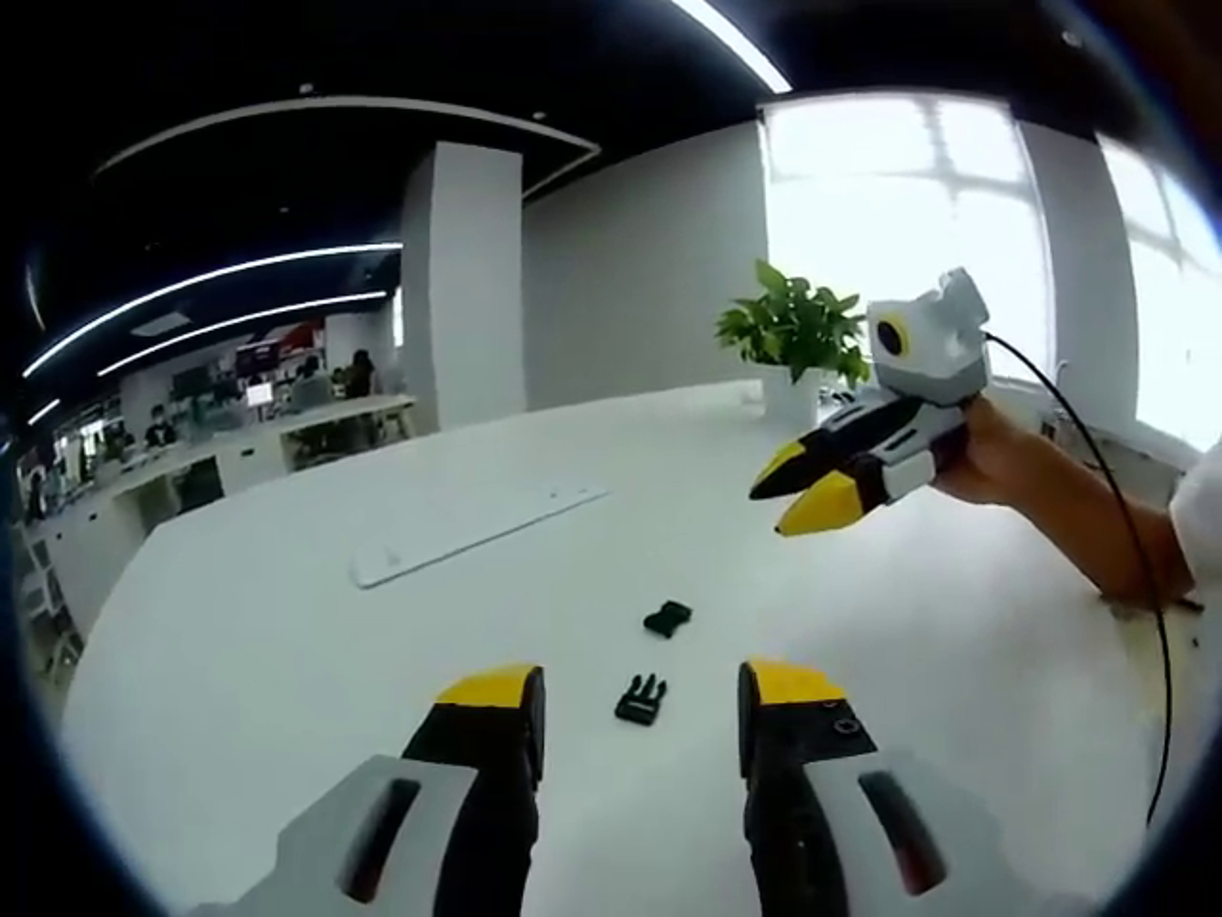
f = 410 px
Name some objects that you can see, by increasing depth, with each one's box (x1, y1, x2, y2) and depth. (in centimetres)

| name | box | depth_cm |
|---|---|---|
| black plastic buckle | [615, 674, 666, 726] | 18.4 |
| black plastic buckle | [643, 600, 693, 638] | 25.2 |
| white rectangular board | [351, 485, 609, 588] | 35.0 |
| green potted plant | [716, 260, 869, 426] | 75.9 |

